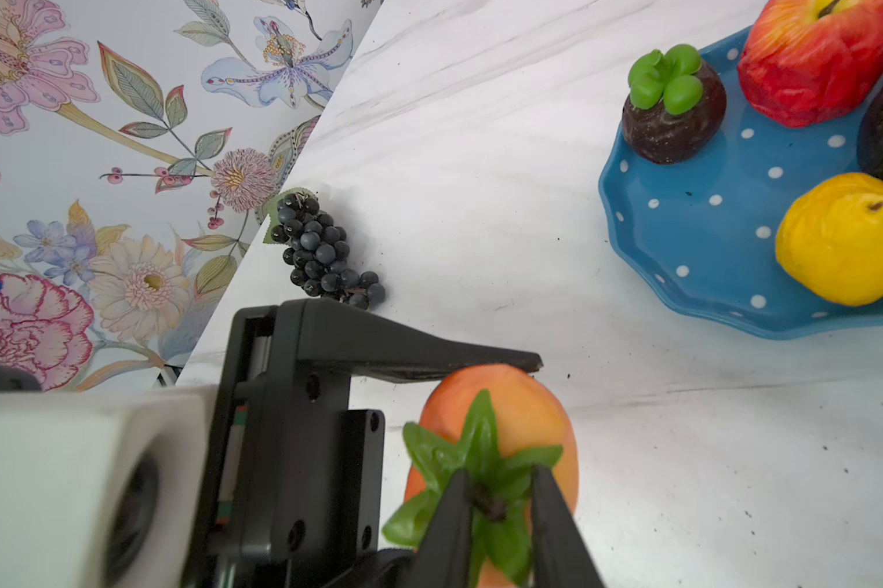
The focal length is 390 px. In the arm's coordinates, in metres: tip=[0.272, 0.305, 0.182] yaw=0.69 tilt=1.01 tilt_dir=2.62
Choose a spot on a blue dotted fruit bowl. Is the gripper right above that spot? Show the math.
Blue dotted fruit bowl: at (696, 215)
Where the gripper would land: (501, 496)
Offset right in the picture ≈ 0.058 m
Offset up in the picture ≈ 0.149 m
Picture right, in the arm's axes = (cos(yaw), sin(yaw)) = (cos(0.69), sin(0.69)) = (0.771, 0.637)
Picture up, in the arm's axes = (-sin(yaw), cos(yaw)) = (-0.637, 0.771)
Move = offset right * picture right + offset up * picture up = 0.058 * (0.771, 0.637) + 0.149 * (-0.637, 0.771) = (-0.050, 0.152) m
New position = tip + move = (0.272, 0.305) + (-0.050, 0.152) = (0.222, 0.457) m
Distance to move = sqrt((-0.050)^2 + 0.152^2) = 0.160 m
Lined up (within 0.02 m)? 0.160 >= 0.02, so no
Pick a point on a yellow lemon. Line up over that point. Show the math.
Yellow lemon: at (858, 234)
Where the gripper would land: (501, 496)
Offset right in the picture ≈ 0.116 m
Offset up in the picture ≈ 0.091 m
Picture right, in the arm's axes = (cos(yaw), sin(yaw)) = (cos(0.69), sin(0.69)) = (0.771, 0.637)
Picture up, in the arm's axes = (-sin(yaw), cos(yaw)) = (-0.637, 0.771)
Move = offset right * picture right + offset up * picture up = 0.116 * (0.771, 0.637) + 0.091 * (-0.637, 0.771) = (0.031, 0.144) m
New position = tip + move = (0.272, 0.305) + (0.031, 0.144) = (0.303, 0.449) m
Distance to move = sqrt(0.031^2 + 0.144^2) = 0.147 m
Lined up to begin with (within 0.02 m)? 0.147 >= 0.02, so no
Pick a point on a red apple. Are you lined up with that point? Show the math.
Red apple: at (827, 36)
Where the gripper would land: (501, 496)
Offset right in the picture ≈ 0.130 m
Offset up in the picture ≈ 0.182 m
Picture right, in the arm's axes = (cos(yaw), sin(yaw)) = (cos(0.69), sin(0.69)) = (0.771, 0.637)
Picture up, in the arm's axes = (-sin(yaw), cos(yaw)) = (-0.637, 0.771)
Move = offset right * picture right + offset up * picture up = 0.130 * (0.771, 0.637) + 0.182 * (-0.637, 0.771) = (-0.016, 0.223) m
New position = tip + move = (0.272, 0.305) + (-0.016, 0.223) = (0.256, 0.528) m
Distance to move = sqrt((-0.016)^2 + 0.223^2) = 0.224 m
Lined up (within 0.02 m)? 0.224 >= 0.02, so no
